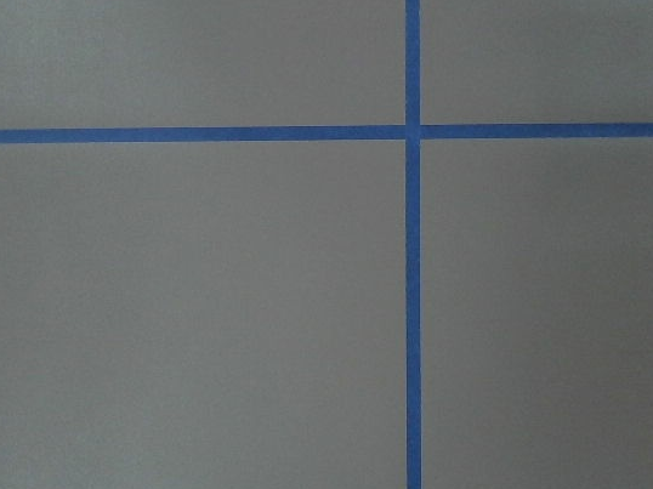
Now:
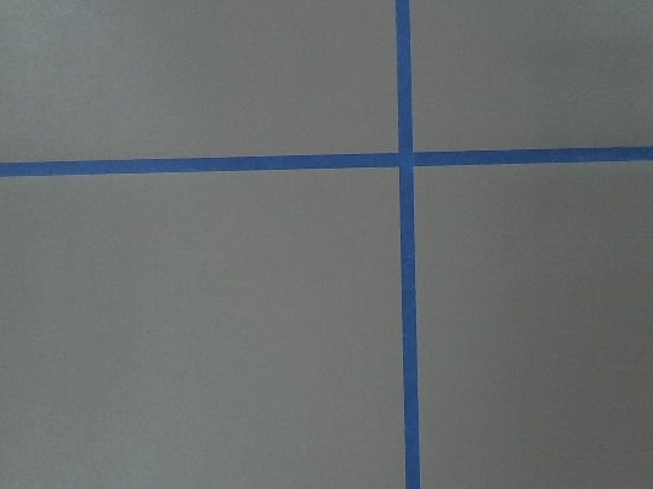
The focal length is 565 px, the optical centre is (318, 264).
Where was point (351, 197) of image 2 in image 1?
[357, 169]
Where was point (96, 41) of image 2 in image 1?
[101, 7]
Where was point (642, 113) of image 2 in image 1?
[652, 89]
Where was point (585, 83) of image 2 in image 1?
[595, 57]
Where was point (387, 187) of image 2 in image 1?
[393, 160]
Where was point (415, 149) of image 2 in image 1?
[422, 122]
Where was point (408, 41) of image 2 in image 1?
[417, 12]
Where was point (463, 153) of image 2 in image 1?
[470, 126]
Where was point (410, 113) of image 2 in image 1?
[418, 85]
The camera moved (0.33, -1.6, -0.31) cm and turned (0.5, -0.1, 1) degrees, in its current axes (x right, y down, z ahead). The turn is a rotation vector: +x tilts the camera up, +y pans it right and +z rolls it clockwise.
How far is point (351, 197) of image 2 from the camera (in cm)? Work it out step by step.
In image 1: (357, 169)
Lens distortion: small
Corrected for the turn = (357, 169) rotated by (-0.5, 0.1, -1) degrees = (356, 173)
Shift in y = 173 - 197 = -24 px
Pixels from centre = 173 - 264 = -91 px
Depth = (focal length × move down - pixels from centre × move ahead) / shift = (565 × (-1.6) - (-91) × (-0.31)) / (-24) = (-904 - 28.21) / (-24) = -932.21 / (-24) = 38.8 cm
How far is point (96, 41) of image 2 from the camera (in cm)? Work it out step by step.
In image 1: (101, 7)
Lens distortion: small
Corrected for the turn = (101, 7) rotated by (-0.5, 0.1, -1) degrees = (99, 17)
Shift in y = 17 - 41 = -24 px
Pixels from centre = 17 - 264 = -247 px
Depth = (focal length × move down - pixels from centre × move ahead) / shift = (565 × (-1.6) - (-247) × (-0.31)) / (-24) = (-904 - 76.57) / (-24) = -980.57 / (-24) = 40.9 cm
